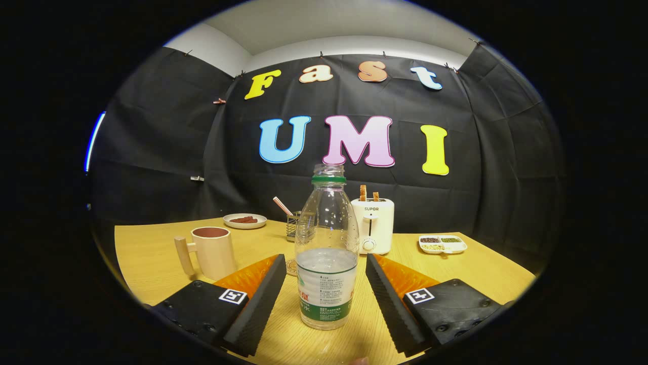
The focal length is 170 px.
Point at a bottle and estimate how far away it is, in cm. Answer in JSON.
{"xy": [327, 242], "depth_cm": 12.9}
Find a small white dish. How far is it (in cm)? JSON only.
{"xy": [246, 226], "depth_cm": 59.5}
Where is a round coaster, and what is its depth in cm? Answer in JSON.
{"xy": [291, 264], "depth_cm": 32.4}
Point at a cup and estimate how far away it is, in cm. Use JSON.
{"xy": [212, 247], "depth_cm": 22.2}
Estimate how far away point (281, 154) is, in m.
0.857
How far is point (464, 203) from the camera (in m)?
0.630
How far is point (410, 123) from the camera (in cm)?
72.4
